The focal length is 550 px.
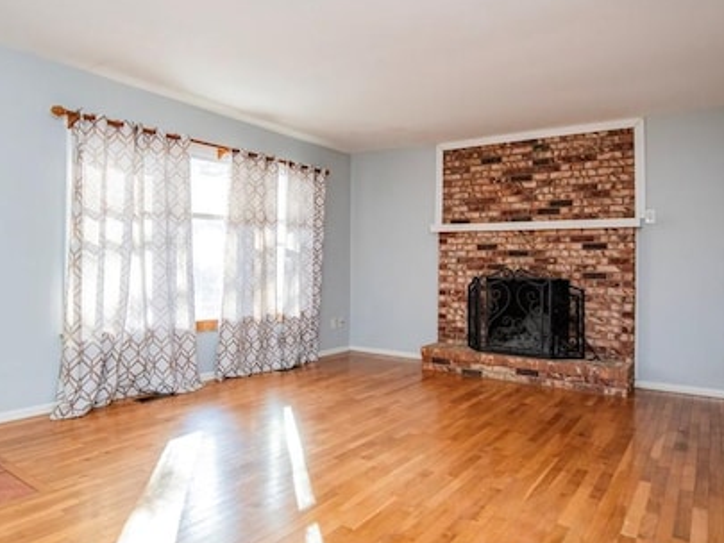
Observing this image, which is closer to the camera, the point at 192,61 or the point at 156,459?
the point at 156,459

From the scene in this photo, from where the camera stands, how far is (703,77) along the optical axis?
4.42 metres

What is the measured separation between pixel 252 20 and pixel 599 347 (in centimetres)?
439

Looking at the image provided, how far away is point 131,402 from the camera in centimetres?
401

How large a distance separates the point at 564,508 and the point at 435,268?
12.9 ft

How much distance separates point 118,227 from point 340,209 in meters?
3.30

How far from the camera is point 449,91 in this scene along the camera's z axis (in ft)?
14.9

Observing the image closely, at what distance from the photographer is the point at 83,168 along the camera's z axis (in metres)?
3.67

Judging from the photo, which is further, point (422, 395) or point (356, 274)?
point (356, 274)

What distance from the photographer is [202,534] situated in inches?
85.2

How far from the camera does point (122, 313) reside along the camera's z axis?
390cm

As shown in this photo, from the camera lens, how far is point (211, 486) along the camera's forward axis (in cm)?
263

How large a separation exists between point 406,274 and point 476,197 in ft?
3.85

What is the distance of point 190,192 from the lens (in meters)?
4.49

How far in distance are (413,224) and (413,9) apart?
3.66m

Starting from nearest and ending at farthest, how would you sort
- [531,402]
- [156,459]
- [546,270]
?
[156,459] < [531,402] < [546,270]

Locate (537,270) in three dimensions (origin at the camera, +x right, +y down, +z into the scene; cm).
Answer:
(173, -2, 590)

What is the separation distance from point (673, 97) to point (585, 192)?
111 centimetres

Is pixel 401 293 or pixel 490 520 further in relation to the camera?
pixel 401 293

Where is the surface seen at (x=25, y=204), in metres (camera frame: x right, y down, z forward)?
(-2.29, -0.46, 3.43)

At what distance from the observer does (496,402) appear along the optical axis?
4.61 m

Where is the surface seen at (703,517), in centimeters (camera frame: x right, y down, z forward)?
(146, 107, 269)

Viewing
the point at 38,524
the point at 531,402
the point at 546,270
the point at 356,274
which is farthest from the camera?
the point at 356,274
